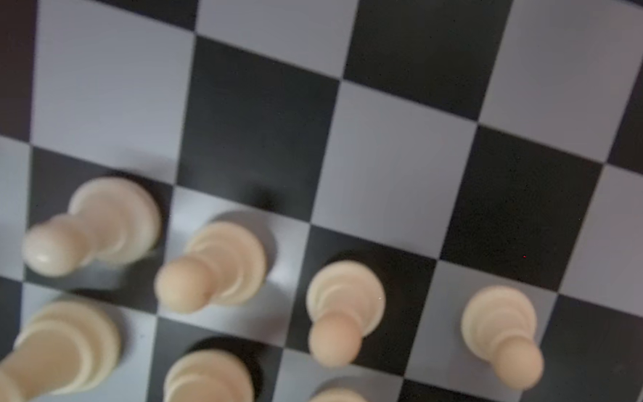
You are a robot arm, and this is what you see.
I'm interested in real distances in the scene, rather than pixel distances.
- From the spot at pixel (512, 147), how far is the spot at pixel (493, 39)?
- 0.8 in
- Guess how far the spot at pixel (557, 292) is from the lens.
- 3.8 in
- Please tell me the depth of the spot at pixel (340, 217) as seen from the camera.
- 4.0 in
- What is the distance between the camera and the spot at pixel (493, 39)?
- 3.6 in
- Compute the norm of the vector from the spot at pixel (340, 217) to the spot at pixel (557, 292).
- 1.9 in
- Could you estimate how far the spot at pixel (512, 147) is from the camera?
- 3.7 in
